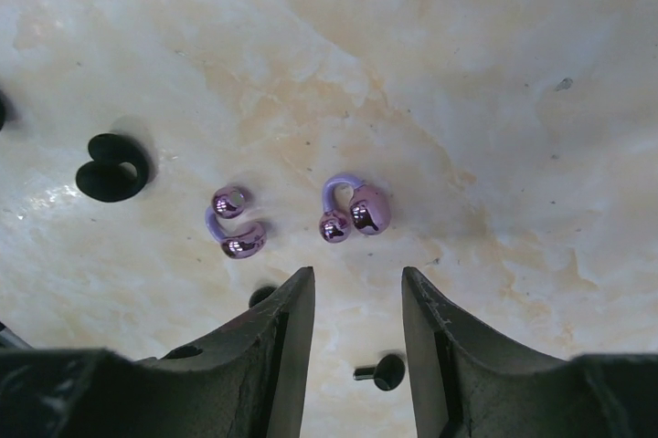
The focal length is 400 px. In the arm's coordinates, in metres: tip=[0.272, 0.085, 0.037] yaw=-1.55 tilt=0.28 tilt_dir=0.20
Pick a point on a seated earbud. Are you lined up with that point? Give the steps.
Seated earbud: at (108, 182)
Going straight down, the gripper lands at: (361, 239)
Offset right in the image ≈ -0.096 m
Offset up in the image ≈ 0.028 m
Image right, in the arm's axes = (cos(yaw), sin(yaw)) = (cos(-1.55), sin(-1.55)) = (0.021, -1.000)
Image up, in the arm's axes = (-sin(yaw), cos(yaw)) = (1.000, 0.021)
Move = offset right * image right + offset up * image up = -0.096 * (0.021, -1.000) + 0.028 * (1.000, 0.021) = (0.026, 0.097) m
Target = tip + move = (0.272, 0.085) + (0.026, 0.097) = (0.298, 0.182) m
Length of the move = sqrt(0.026^2 + 0.097^2) = 0.100 m
Lined up (within 0.02 m)? 0.100 >= 0.02, so no
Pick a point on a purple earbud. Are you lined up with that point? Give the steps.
Purple earbud: at (243, 244)
Going straight down, the gripper lands at: (361, 239)
Offset right in the image ≈ -0.046 m
Offset up in the image ≈ 0.005 m
Image right, in the arm's axes = (cos(yaw), sin(yaw)) = (cos(-1.55), sin(-1.55)) = (0.021, -1.000)
Image up, in the arm's axes = (-sin(yaw), cos(yaw)) = (1.000, 0.021)
Move = offset right * image right + offset up * image up = -0.046 * (0.021, -1.000) + 0.005 * (1.000, 0.021) = (0.004, 0.046) m
Target = tip + move = (0.272, 0.085) + (0.004, 0.046) = (0.276, 0.131) m
Length of the move = sqrt(0.004^2 + 0.046^2) = 0.046 m
Lined up (within 0.02 m)? 0.046 >= 0.02, so no
